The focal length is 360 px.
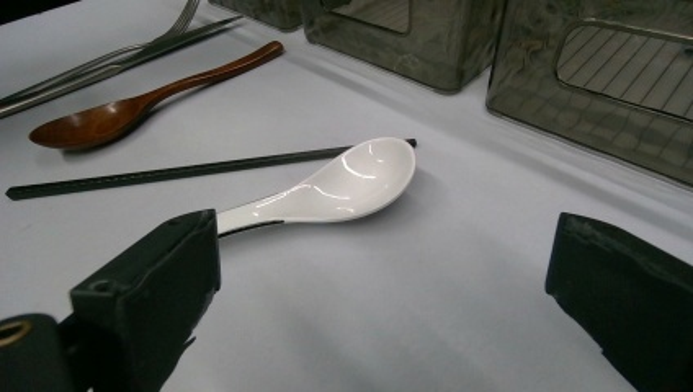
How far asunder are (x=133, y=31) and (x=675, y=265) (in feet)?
1.469

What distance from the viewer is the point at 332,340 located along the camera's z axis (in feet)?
0.440

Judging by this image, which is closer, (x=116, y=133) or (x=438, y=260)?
(x=438, y=260)

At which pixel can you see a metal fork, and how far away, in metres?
(175,25), 0.343 metres

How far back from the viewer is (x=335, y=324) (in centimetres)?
13.8

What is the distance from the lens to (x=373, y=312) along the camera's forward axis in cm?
13.9

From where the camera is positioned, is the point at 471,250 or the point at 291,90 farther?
the point at 291,90

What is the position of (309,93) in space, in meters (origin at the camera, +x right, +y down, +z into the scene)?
(-0.025, -0.071, 0.248)

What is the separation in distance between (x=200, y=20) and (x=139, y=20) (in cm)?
7.7

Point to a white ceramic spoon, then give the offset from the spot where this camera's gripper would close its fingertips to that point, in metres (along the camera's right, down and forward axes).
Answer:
(344, 185), offset (-0.010, -0.012, 0.059)

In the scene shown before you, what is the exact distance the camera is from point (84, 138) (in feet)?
0.744

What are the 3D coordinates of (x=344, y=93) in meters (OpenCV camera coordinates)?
(-0.001, -0.070, 0.243)

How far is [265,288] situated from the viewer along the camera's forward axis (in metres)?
0.152

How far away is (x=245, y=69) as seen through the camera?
0.278 metres

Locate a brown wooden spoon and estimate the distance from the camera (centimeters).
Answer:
(123,111), 23.9 centimeters

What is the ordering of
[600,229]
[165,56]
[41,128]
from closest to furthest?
[600,229] → [41,128] → [165,56]

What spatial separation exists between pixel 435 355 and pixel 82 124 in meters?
0.252

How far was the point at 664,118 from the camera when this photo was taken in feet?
0.499

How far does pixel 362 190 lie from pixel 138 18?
0.374 metres

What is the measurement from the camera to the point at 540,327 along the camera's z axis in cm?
12.8
